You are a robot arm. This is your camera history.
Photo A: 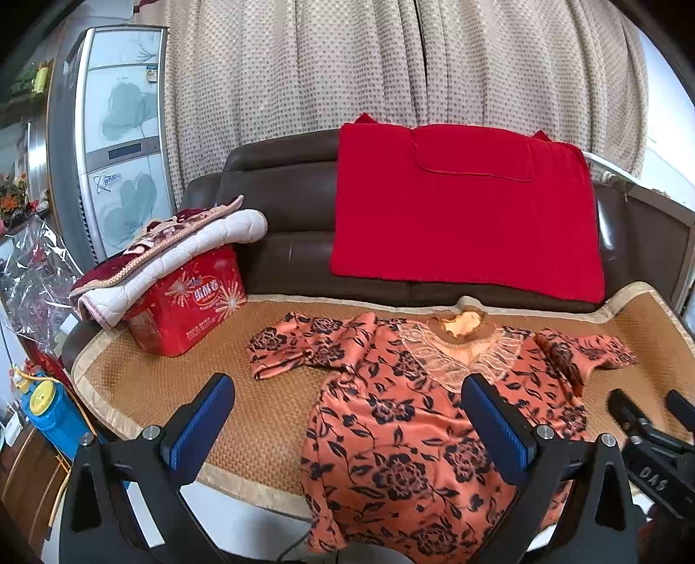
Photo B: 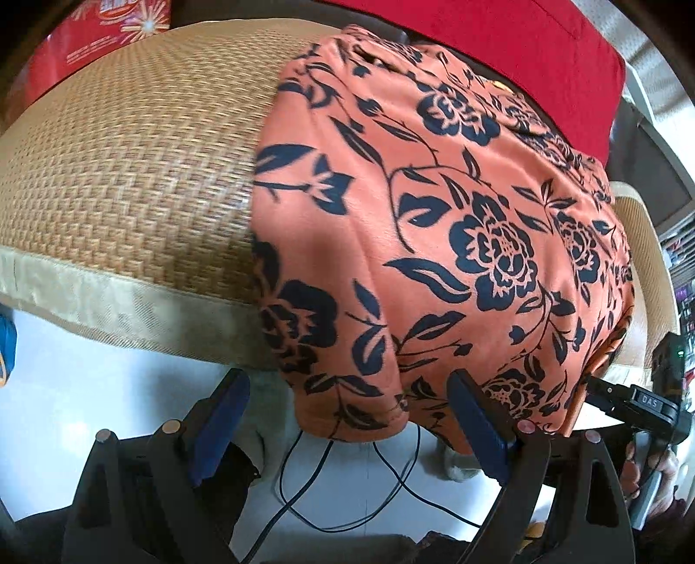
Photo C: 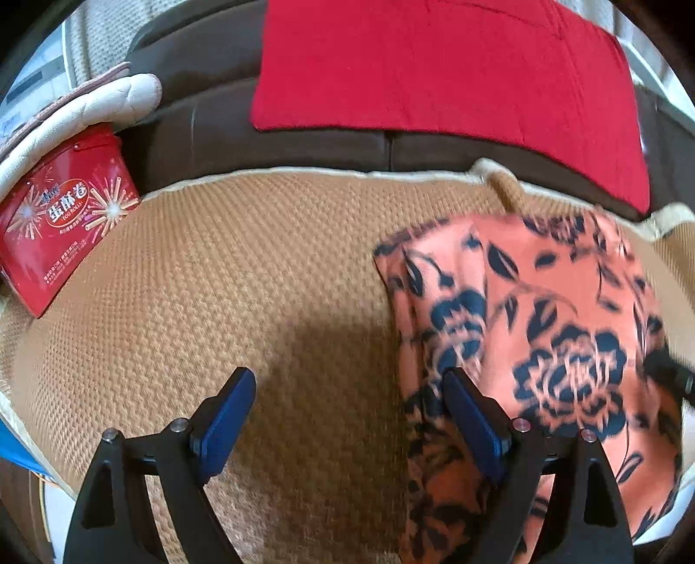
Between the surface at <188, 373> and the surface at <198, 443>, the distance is 6.3 inches.
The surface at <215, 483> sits 5.7 inches from the camera.
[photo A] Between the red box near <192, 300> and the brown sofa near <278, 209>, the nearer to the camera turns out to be the red box.
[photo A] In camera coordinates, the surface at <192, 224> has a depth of 20.9 inches.
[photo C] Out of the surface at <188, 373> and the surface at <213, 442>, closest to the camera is the surface at <213, 442>.
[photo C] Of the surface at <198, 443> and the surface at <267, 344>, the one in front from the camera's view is the surface at <198, 443>.
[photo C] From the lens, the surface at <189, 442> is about 2.5 inches away.
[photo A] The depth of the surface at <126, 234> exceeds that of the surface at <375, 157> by 7.1 inches.
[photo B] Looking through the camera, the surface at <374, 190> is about 5.4 inches away.
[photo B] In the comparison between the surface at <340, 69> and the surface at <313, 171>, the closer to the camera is the surface at <313, 171>.
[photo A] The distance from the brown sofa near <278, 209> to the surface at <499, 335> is 29.5 inches.
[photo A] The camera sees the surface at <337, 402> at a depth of 17.6 inches.
